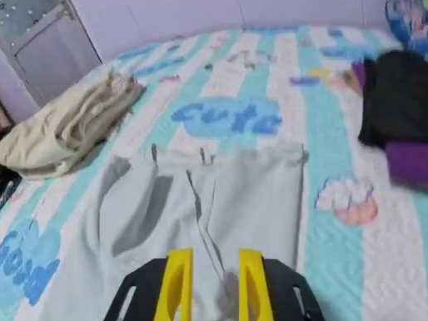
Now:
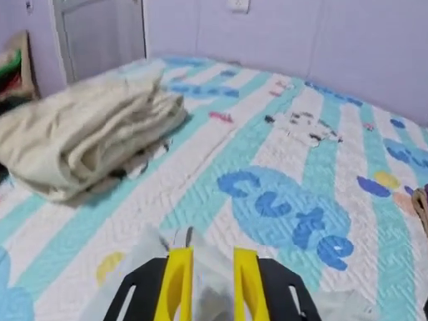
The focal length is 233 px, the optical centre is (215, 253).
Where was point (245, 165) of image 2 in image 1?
[191, 100]
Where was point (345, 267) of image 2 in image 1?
[277, 132]
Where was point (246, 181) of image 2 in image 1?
[192, 109]
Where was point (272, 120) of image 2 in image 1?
[212, 66]
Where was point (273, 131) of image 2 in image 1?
[213, 73]
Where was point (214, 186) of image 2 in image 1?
[169, 120]
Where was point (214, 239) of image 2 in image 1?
[172, 148]
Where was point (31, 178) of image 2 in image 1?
[39, 164]
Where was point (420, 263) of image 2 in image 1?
[349, 113]
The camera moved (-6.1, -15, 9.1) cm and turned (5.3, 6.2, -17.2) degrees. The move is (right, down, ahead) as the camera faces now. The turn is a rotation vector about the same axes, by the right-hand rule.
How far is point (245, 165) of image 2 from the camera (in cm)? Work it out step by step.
Same point in image 1: (191, 100)
Lens distortion: too large to triangulate
Depth ≈ 39.9 cm
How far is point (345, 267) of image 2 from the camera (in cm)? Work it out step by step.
Same point in image 1: (277, 132)
Lens distortion: too large to triangulate
Depth ≈ 28.2 cm
